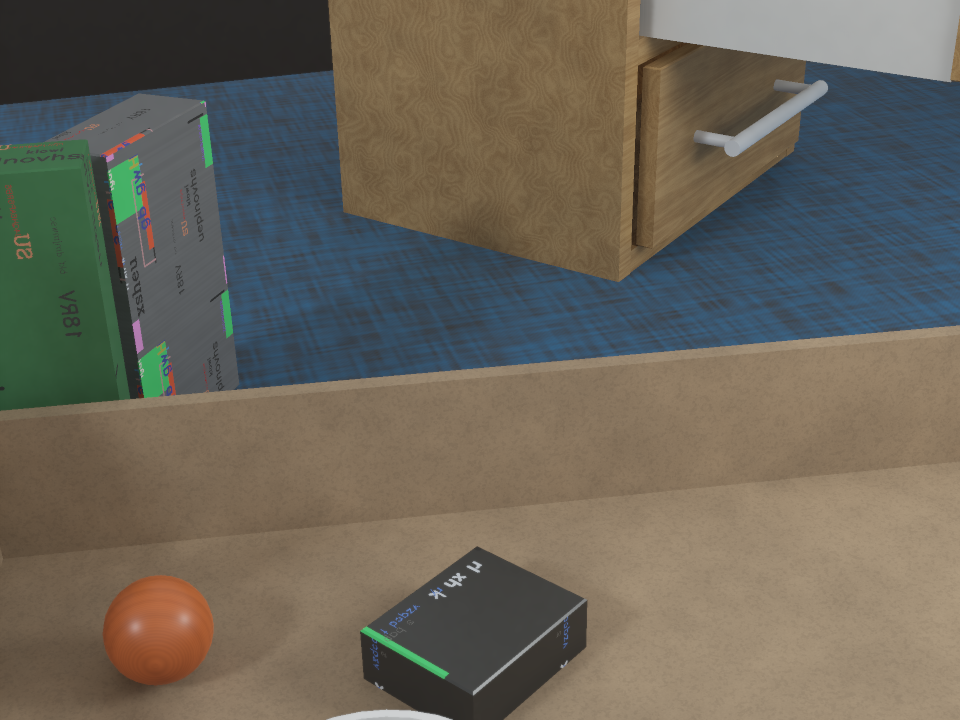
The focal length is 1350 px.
Any idea how far the ball at (158, 630) is from the box at (474, 639)? Report lengths in millimeters. A rough figure will do. Tell me briefly.
=> Estimated: 121 mm.
Find the distance between the ball at (158, 630) and the camera. Report lengths in millimeters. A rough figure will do. Tell me briefly.
=> Approximately 517 mm.
What's the distance from my viewpoint to the box at (474, 639)? Report lengths in millimeters. A rough figure will do. Tell me briefly.
=> 521 mm or so.
Give me the depth of the surface at (174, 230). Report lengths in millimeters. A rough figure will do. Tell me briefly.
=> Looks like 673 mm.
